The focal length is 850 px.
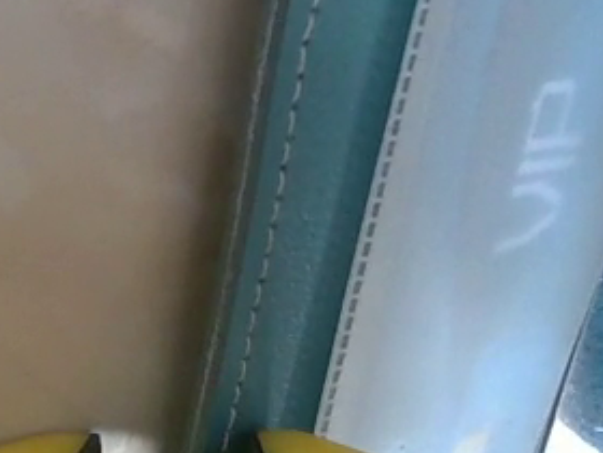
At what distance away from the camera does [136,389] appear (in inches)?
3.55

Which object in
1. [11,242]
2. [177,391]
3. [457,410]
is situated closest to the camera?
[11,242]

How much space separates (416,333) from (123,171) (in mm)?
45

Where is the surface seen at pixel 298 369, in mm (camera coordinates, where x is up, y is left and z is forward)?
(-16, 1, 95)

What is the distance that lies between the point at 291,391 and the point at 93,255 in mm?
29

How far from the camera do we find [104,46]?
7.1 centimetres

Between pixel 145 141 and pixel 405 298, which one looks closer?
pixel 145 141

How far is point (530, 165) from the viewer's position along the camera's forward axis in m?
0.106

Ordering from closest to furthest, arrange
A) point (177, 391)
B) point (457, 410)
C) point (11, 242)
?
1. point (11, 242)
2. point (177, 391)
3. point (457, 410)

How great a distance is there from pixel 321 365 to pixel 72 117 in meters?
0.042

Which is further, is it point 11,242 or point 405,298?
point 405,298

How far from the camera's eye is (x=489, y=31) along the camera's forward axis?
0.299ft

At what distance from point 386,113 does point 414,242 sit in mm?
18

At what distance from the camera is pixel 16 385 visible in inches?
3.18

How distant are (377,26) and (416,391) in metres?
0.049

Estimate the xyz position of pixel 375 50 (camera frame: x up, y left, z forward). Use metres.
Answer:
(0.017, -0.007, 0.083)

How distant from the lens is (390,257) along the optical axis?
0.097m

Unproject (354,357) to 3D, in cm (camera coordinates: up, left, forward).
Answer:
(-1.5, -0.6, 10.0)

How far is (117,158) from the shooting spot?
0.251ft

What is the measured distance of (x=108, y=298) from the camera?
83mm

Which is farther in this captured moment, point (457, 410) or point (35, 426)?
point (457, 410)

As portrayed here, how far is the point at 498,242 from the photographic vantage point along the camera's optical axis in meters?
0.108
